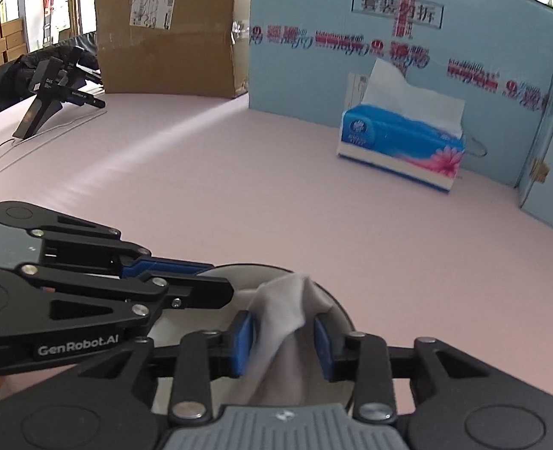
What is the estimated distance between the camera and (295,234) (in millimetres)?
281

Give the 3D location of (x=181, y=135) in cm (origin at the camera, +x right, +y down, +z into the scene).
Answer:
(-14.3, -13.4, 45.0)

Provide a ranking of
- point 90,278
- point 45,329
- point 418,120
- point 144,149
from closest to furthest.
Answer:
point 45,329 → point 90,278 → point 418,120 → point 144,149

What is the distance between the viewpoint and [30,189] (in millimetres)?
346

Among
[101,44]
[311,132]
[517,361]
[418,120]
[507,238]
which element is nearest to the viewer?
[517,361]

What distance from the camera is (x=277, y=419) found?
2.03 inches

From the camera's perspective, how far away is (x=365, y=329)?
20.5 cm

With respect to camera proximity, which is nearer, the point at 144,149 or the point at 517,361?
the point at 517,361

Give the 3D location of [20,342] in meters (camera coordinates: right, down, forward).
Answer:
(-0.082, 0.036, 0.071)

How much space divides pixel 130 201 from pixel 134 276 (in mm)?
193

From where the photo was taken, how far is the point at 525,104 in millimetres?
306

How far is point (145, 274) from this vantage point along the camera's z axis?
0.14 meters

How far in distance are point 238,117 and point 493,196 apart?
1.343ft

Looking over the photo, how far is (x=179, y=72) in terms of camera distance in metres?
0.59

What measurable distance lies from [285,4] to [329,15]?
0.07 m

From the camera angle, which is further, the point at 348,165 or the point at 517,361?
the point at 348,165

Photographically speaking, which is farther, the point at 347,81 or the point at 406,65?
the point at 347,81

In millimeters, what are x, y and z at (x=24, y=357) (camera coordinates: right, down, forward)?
(-84, 42, 74)

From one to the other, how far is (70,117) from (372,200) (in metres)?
0.65

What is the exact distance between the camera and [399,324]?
20.8 centimetres

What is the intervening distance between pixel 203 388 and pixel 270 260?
0.19 metres

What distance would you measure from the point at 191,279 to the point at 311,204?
0.19m

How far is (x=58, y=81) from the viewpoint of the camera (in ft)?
1.65
